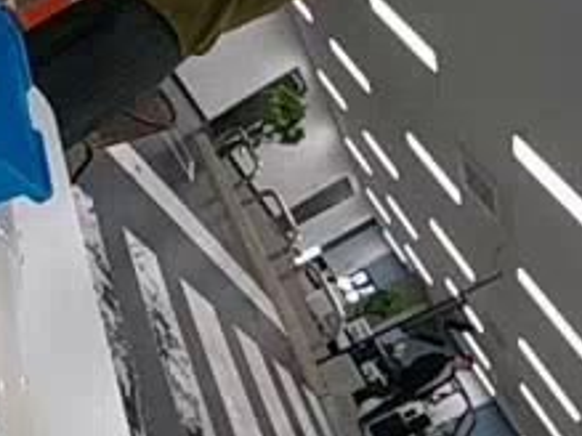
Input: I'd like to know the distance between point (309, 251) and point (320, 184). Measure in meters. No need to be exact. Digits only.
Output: 0.9
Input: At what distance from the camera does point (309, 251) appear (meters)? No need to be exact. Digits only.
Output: 7.6
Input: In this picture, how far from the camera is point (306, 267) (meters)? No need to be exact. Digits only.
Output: 7.6
